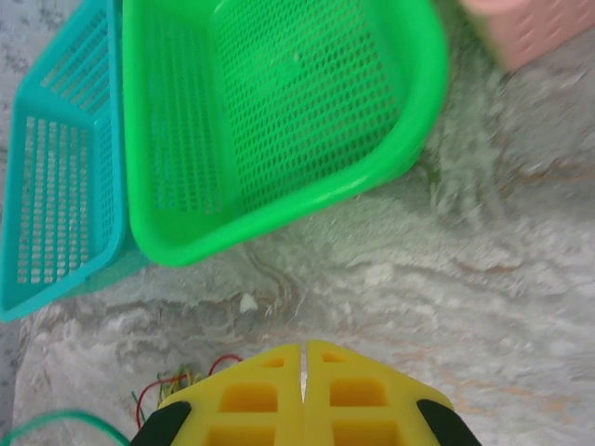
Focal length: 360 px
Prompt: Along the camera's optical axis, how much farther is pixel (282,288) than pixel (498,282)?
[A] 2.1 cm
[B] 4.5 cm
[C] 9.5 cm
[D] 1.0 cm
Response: C

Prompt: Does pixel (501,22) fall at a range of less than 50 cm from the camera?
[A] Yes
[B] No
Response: A

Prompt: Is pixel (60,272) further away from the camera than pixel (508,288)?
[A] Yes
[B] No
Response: A

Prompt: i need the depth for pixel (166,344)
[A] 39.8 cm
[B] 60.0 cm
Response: A

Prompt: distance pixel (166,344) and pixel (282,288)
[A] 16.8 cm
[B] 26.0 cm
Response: A

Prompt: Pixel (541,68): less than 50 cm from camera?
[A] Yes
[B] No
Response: A

